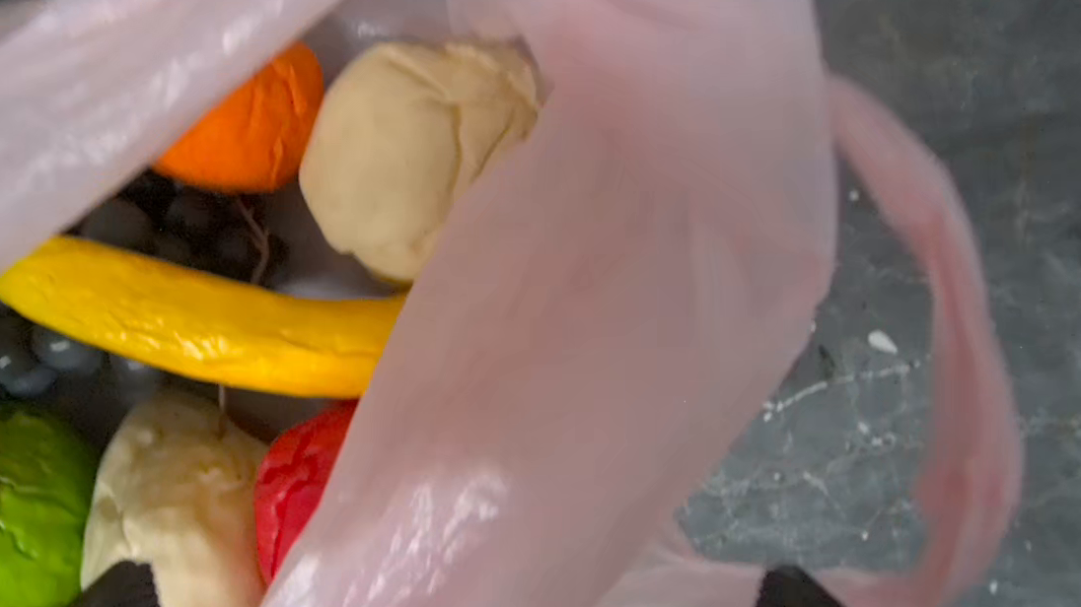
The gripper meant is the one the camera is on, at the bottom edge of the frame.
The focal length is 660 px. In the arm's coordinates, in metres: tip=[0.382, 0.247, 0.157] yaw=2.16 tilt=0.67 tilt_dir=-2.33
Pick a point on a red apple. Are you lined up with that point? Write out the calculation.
Red apple: at (300, 474)
Where the gripper would land, going straight down: (521, 446)
Offset right in the image ≈ -0.059 m
Offset up in the image ≈ -0.002 m
Image right, in the arm's axes = (cos(yaw), sin(yaw)) = (cos(2.16), sin(2.16)) = (-0.556, 0.831)
Image up, in the arm's axes = (-sin(yaw), cos(yaw)) = (-0.831, -0.556)
Move = offset right · image right + offset up · image up = -0.059 · (-0.556, 0.831) + (-0.002) · (-0.831, -0.556) = (0.034, -0.048) m
New position = tip + move = (0.382, 0.247) + (0.034, -0.048) = (0.416, 0.199) m
Length of the move = √(0.034² + (-0.048)²) = 0.059 m
Lined up (within 0.02 m)? 0.059 ≥ 0.02, so no
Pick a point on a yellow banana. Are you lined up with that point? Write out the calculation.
Yellow banana: at (209, 319)
Where the gripper would land, going straight down: (521, 446)
Offset right in the image ≈ -0.079 m
Offset up in the image ≈ 0.040 m
Image right, in the arm's axes = (cos(yaw), sin(yaw)) = (cos(2.16), sin(2.16)) = (-0.556, 0.831)
Image up, in the arm's axes = (-sin(yaw), cos(yaw)) = (-0.831, -0.556)
Move = offset right · image right + offset up · image up = -0.079 · (-0.556, 0.831) + 0.040 · (-0.831, -0.556) = (0.011, -0.088) m
New position = tip + move = (0.382, 0.247) + (0.011, -0.088) = (0.393, 0.159) m
Length of the move = √(0.011² + (-0.088)²) = 0.089 m
Lined up (within 0.02 m)? 0.089 ≥ 0.02, so no
